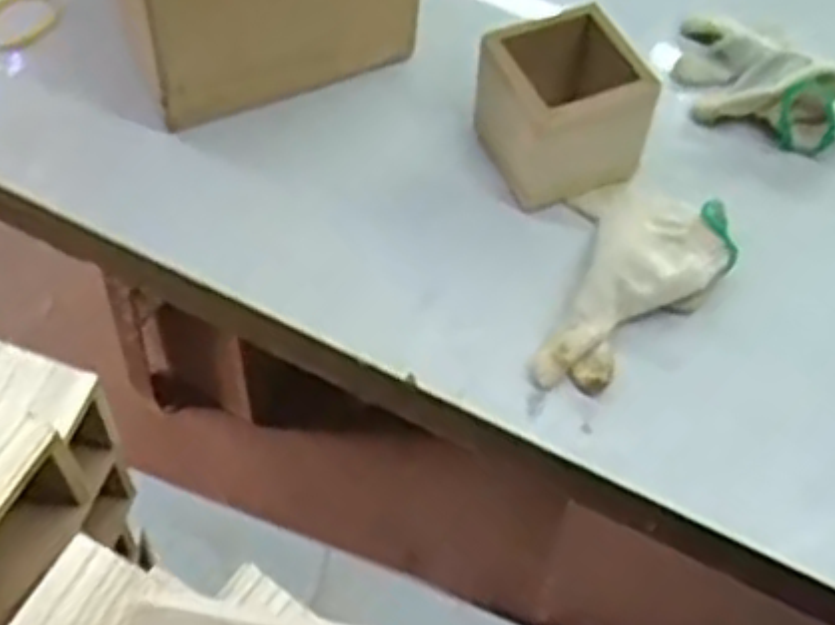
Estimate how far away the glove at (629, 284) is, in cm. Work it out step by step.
Endpoints: (640, 185), (587, 395)
True size ≈ 15.3 cm
Apparent size = √((640 - 587)² + (395 - 185)²) = 217 px
Focal length ≈ 1200 px
Distance from the camera = focal length · true size / apparent size = 1200 · 15.3 / 217 = 84.6 cm
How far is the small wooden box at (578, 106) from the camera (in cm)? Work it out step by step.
Endpoints: (567, 8), (567, 200)
True size ≈ 14.0 cm
Apparent size = 200 - 8 = 192 px
Distance from the camera = focal length · true size / apparent size = 1200 · 14.0 / 192 = 87.5 cm
